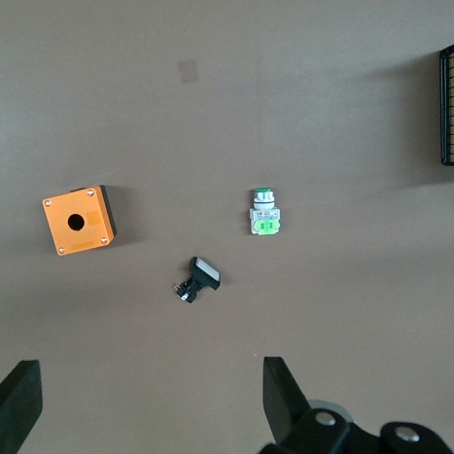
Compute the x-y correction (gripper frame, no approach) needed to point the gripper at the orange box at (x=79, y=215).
The sideways and vertical offset from the gripper's axis to the orange box at (x=79, y=215) is 119 millimeters left and 46 millimeters up.
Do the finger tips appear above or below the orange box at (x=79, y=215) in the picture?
In the picture, the finger tips are below the orange box at (x=79, y=215).
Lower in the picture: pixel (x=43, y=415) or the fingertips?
Pixel (x=43, y=415) is lower in the picture.
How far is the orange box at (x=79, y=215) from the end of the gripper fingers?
The fingertips are 355 millimeters from the orange box at (x=79, y=215).
